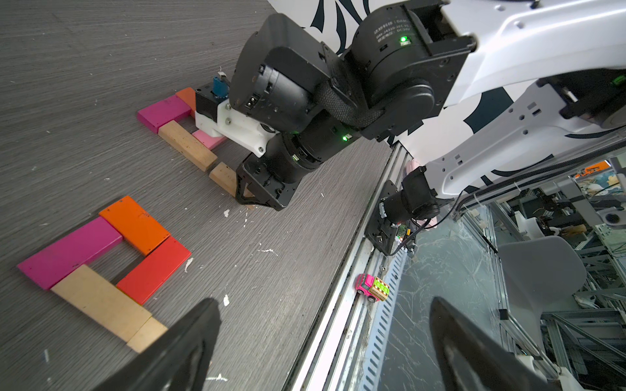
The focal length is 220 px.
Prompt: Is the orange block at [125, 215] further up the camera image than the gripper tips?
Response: yes

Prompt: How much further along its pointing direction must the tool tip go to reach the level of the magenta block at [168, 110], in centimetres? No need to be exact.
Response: 26 cm

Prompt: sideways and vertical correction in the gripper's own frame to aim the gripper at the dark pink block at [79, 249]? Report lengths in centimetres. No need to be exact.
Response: left: 22 cm, down: 5 cm

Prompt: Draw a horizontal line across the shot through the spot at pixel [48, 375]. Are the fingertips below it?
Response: no

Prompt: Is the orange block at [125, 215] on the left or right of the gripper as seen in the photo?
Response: left

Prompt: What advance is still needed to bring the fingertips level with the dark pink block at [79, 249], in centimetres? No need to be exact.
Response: 9 cm

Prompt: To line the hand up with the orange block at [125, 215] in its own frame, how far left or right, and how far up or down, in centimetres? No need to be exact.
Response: left: 21 cm, down: 4 cm

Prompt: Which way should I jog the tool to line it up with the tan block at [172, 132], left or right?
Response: left

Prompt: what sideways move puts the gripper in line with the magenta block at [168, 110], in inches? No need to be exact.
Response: left: 8 in

